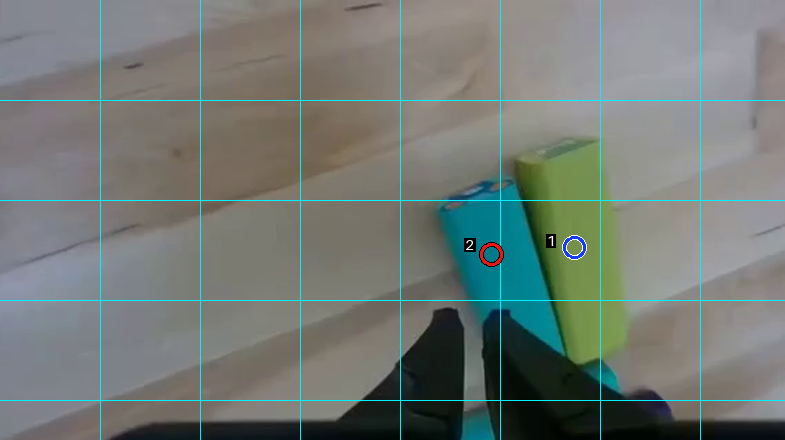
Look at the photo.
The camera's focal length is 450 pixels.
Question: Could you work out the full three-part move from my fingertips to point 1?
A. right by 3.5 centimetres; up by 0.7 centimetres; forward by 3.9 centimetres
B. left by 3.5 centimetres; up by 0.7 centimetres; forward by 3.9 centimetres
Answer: A

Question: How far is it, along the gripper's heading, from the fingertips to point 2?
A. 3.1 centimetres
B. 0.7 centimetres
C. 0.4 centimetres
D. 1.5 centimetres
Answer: A

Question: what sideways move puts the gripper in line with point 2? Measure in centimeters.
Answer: Right by 0.8 centimetres.

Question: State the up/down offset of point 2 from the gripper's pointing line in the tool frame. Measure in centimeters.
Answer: Up by 0.8 centimetres.

